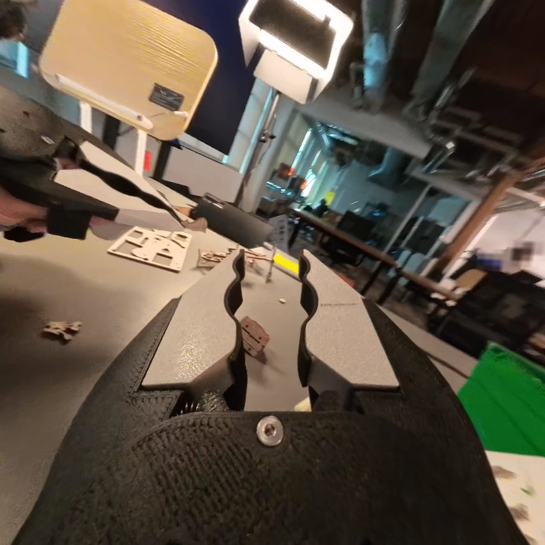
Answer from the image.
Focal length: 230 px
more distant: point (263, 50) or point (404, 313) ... Point (404, 313)
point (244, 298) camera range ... 344 mm
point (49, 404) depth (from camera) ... 132 mm
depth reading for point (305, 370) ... 78 mm
